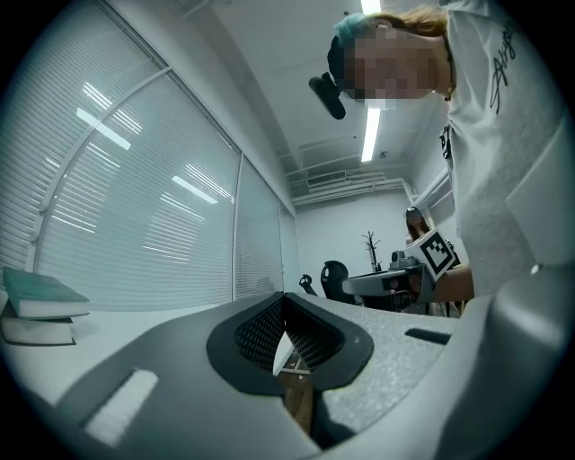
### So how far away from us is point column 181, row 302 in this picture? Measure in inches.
I'd estimate 21.8 inches.

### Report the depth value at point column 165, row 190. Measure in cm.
Close to 57.9 centimetres.

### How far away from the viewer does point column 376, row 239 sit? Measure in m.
About 2.768 metres.

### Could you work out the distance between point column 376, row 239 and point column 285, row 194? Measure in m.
About 2.339 metres, straight-line.

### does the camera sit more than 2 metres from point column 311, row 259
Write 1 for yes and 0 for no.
1

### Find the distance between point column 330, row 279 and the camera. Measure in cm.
Its depth is about 103.8 centimetres.

